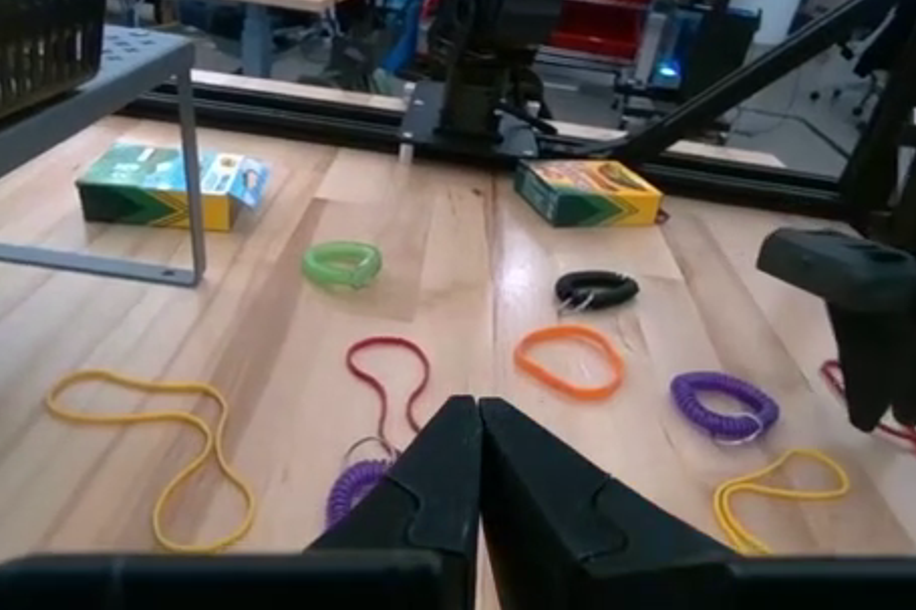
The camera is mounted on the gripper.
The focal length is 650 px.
The physical length of the yellow Crayola box at (582, 192) comes to roughly 0.108 meters.
